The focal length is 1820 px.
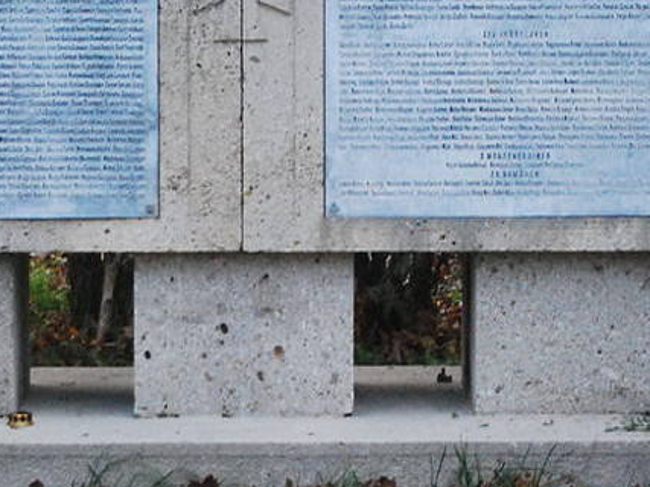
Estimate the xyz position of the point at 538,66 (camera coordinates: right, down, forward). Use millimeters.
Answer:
(750, -626, 6447)

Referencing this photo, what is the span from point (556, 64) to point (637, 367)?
1127mm

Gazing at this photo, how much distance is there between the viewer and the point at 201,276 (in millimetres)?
6497

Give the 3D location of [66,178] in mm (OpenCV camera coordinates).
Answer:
(-913, -228, 6395)

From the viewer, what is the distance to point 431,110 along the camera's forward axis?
6.45m

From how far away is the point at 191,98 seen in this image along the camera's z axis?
253 inches

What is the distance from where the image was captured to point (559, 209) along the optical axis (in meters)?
6.49

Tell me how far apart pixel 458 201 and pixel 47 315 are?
11.4 feet

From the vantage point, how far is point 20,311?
663 cm

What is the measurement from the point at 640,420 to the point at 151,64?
214cm

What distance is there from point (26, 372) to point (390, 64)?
6.04ft

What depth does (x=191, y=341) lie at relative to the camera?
6.50m

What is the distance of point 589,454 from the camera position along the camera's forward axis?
6327 mm

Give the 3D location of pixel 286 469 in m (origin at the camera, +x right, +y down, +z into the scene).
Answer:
(-0.13, 0.77, 6.27)

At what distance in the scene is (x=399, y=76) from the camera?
6433mm

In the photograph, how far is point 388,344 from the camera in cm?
868

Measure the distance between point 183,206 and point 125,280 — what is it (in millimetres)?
2833

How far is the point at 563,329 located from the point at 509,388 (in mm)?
290
